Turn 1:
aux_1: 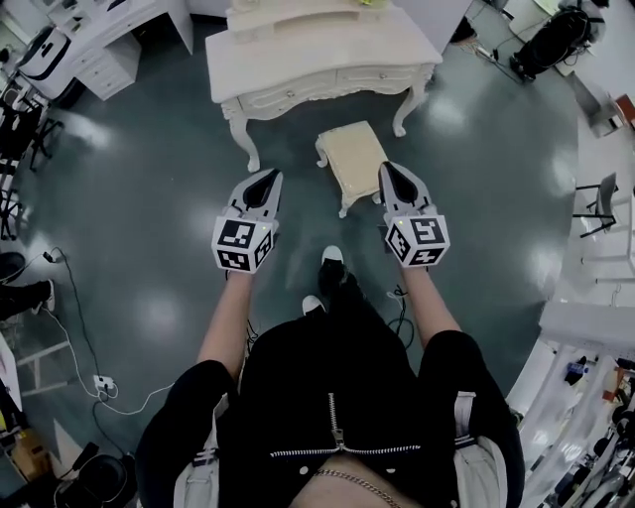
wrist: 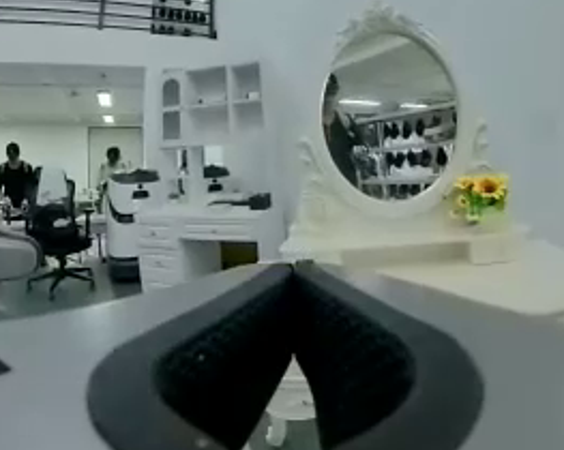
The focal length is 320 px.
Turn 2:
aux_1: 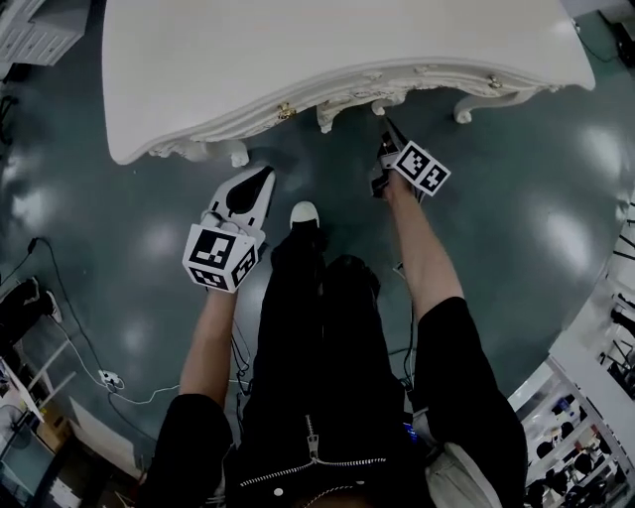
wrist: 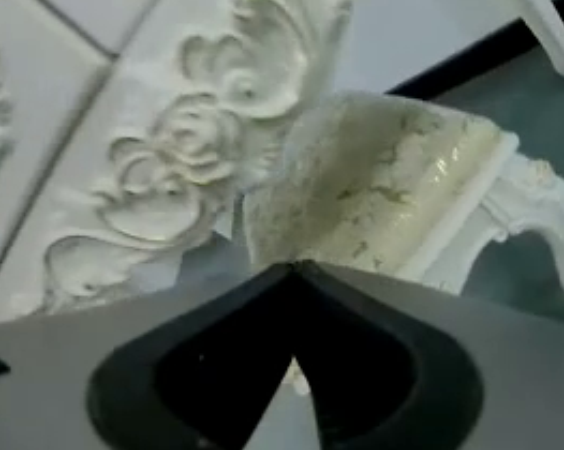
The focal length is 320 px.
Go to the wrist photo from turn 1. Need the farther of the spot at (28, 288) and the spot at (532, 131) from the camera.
the spot at (28, 288)

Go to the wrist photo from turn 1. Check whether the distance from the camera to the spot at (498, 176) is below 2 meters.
yep

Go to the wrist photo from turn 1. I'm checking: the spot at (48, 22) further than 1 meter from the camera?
yep

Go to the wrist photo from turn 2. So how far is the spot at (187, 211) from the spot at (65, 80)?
0.08 meters

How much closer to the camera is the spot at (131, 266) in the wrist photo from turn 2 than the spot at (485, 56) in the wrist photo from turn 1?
0.72 meters

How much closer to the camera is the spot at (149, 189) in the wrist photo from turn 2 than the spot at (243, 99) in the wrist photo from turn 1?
2.16 meters

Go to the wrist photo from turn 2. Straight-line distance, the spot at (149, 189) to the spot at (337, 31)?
0.11 meters

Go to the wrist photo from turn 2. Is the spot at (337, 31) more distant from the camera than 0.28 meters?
nope

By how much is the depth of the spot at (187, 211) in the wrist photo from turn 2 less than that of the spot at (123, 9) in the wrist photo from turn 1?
3.11 meters

